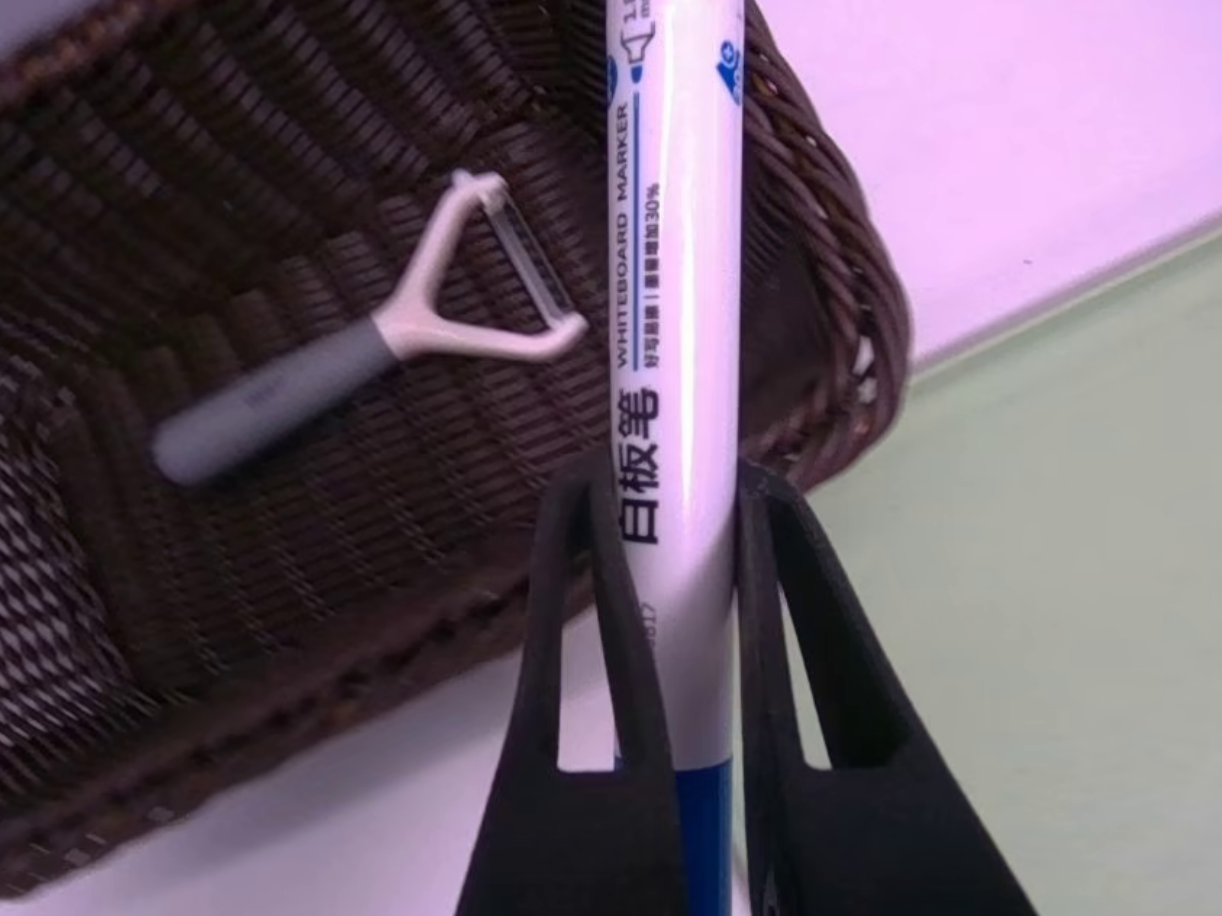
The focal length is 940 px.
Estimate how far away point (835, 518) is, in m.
0.287
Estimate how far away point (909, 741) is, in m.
0.081
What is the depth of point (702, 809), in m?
0.115
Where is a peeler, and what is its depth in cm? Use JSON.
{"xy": [287, 393], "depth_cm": 29.8}
